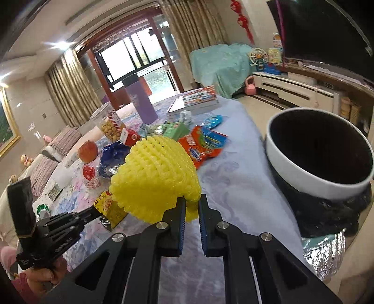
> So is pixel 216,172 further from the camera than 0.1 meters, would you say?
yes
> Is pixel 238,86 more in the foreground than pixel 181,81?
yes
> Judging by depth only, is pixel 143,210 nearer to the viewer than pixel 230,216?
yes
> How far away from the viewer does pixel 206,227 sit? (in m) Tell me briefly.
Relative to the camera, pixel 206,227 sits at a depth of 0.073 meters.
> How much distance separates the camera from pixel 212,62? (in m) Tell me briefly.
From the viewpoint of this photo, pixel 212,62 is 1.529 meters away.
